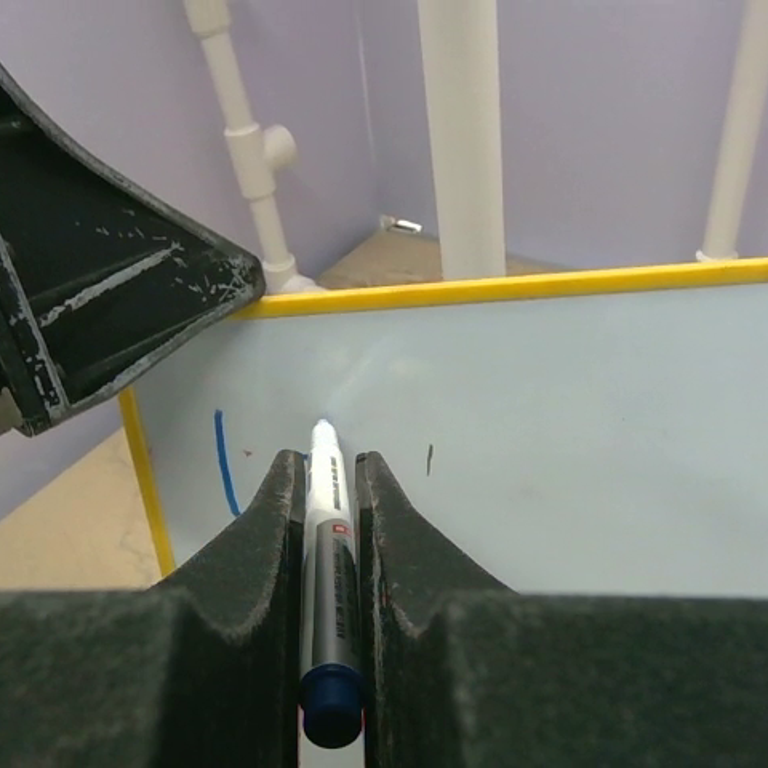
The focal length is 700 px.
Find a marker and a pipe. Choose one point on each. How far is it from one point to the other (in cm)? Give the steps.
Marker: at (330, 608), depth ≈ 9.5 cm
Pipe: at (476, 120), depth ≈ 23.7 cm
Difference in the image plane ≈ 13.2 cm
Depth difference = 23.7 - 9.5 = 14.2 cm
Straight-line distance = √(difference in the image plane² + depth difference²) = √(13.2² + 14.2²) = 19.4 cm
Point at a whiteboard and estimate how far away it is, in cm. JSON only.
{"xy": [725, 439], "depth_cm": 20.7}
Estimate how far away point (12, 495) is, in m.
0.593
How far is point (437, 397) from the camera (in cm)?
21.8
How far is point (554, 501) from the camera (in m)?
0.221
